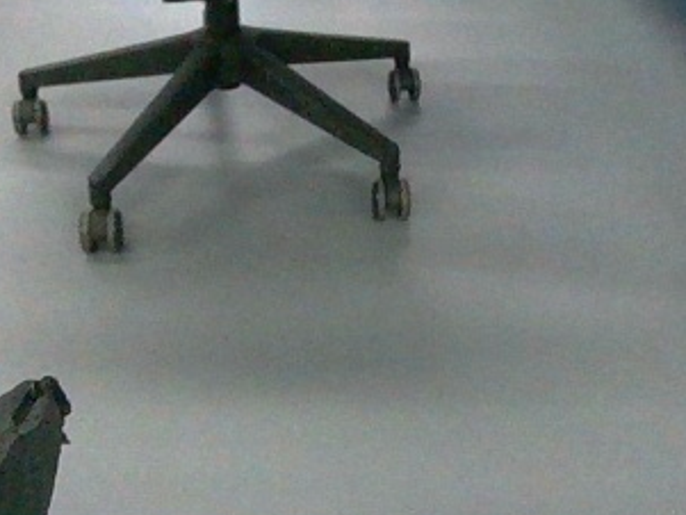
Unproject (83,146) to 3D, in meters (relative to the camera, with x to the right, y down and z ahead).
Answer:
(-0.398, -0.170, 1.391)

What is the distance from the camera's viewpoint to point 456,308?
1.067 meters

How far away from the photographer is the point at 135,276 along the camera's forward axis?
1114mm

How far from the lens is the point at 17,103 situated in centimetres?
140.2

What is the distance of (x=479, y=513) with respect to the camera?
2.713 feet

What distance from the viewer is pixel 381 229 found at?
1206 mm

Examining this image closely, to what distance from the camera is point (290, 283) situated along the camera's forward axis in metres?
1.107

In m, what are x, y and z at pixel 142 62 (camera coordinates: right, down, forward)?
(-0.302, -0.294, 1.361)

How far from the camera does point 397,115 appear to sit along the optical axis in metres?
1.492

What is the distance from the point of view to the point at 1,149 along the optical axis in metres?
1.381

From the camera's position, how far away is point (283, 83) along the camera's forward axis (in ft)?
4.146

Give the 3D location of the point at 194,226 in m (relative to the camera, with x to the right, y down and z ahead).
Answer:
(-0.195, -0.041, 1.208)

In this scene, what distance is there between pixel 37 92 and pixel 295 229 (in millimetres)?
520
